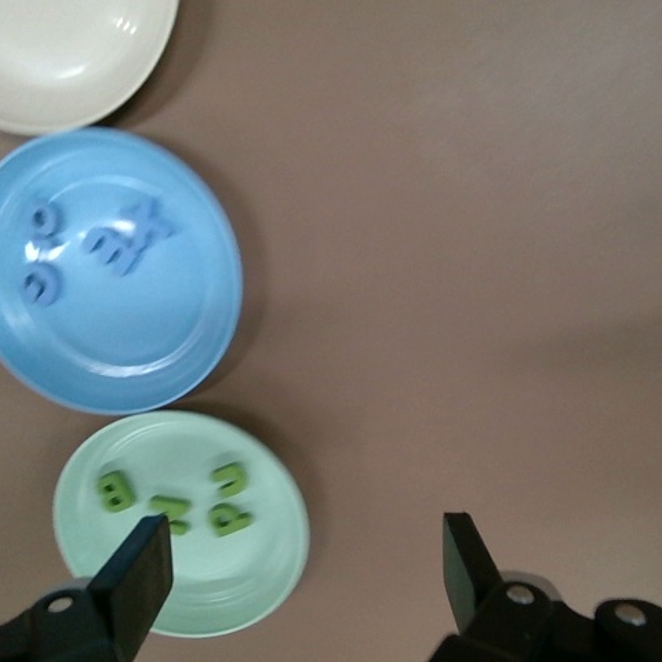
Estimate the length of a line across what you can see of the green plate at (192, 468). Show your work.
Real size: about 19.6 cm
Edge pixels: (80, 447), (287, 594)
Size in the image = sqrt((287 - 80)^2 + (594 - 447)^2) = 254 px
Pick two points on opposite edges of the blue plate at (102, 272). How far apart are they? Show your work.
Real size: about 19.9 cm
Edge pixels: (100, 128), (100, 413)
Size in the image = 413 - 128 = 285 px
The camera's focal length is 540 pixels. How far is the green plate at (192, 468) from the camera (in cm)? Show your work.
Distance = focal length * real size / size in the image = 540 * 19.6 / 254 = 41.7 cm
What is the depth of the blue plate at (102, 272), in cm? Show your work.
Distance = focal length * real size / size in the image = 540 * 19.9 / 285 = 37.7 cm
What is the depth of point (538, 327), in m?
0.387
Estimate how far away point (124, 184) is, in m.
0.368
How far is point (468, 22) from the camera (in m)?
0.342
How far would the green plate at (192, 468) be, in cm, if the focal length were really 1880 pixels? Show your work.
Distance = focal length * real size / size in the image = 1880 * 19.6 / 254 = 145.1 cm
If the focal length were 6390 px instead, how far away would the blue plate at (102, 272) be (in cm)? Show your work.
Distance = focal length * real size / size in the image = 6390 * 19.9 / 285 = 446.2 cm
